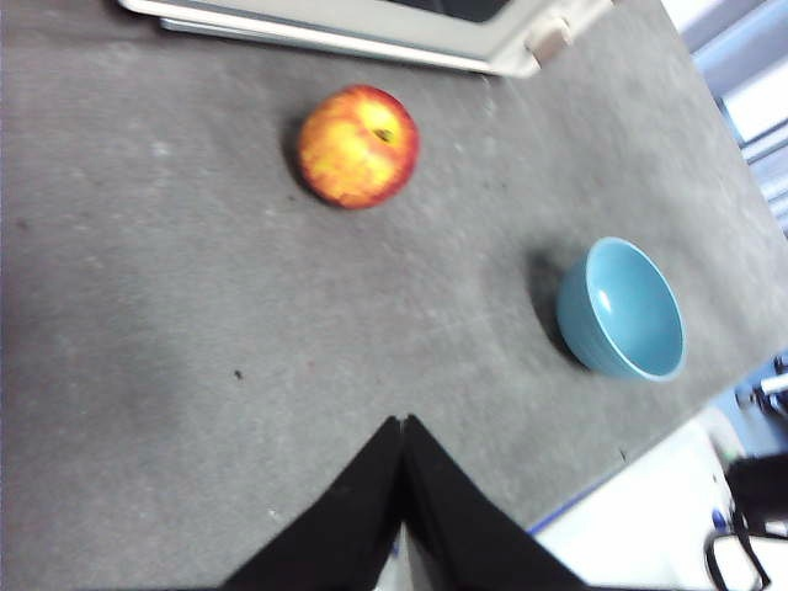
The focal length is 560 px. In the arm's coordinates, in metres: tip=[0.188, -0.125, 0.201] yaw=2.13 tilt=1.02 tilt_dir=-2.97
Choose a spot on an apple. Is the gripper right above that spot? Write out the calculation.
Apple: at (360, 136)
Where the gripper would land: (194, 542)
Offset right in the picture ≈ 0.035 m
Offset up in the picture ≈ 0.214 m
Picture right, in the arm's axes = (cos(yaw), sin(yaw)) = (cos(2.13), sin(2.13)) = (-0.531, 0.848)
Picture up, in the arm's axes = (-sin(yaw), cos(yaw)) = (-0.848, -0.531)
Move = offset right · picture right + offset up · picture up = 0.035 · (-0.531, 0.848) + 0.214 · (-0.848, -0.531) = (-0.200, -0.084) m
Target = tip + move = (0.188, -0.125) + (-0.200, -0.084) = (-0.012, -0.209) m
Distance to move = √((-0.200)² + (-0.084)²) = 0.217 m
Lined up (within 0.02 m)? 0.217 ≥ 0.02, so no
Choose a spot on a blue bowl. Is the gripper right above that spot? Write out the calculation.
Blue bowl: at (619, 317)
Where the gripper would land: (194, 542)
Offset right in the picture ≈ 0.333 m
Offset up in the picture ≈ 0.209 m
Picture right, in the arm's axes = (cos(yaw), sin(yaw)) = (cos(2.13), sin(2.13)) = (-0.531, 0.848)
Picture up, in the arm's axes = (-sin(yaw), cos(yaw)) = (-0.848, -0.531)
Move = offset right · picture right + offset up · picture up = 0.333 · (-0.531, 0.848) + 0.209 · (-0.848, -0.531) = (-0.354, 0.171) m
Target = tip + move = (0.188, -0.125) + (-0.354, 0.171) = (-0.166, 0.046) m
Distance to move = √((-0.354)² + 0.171²) = 0.393 m
Lined up (within 0.02 m)? 0.393 ≥ 0.02, so no
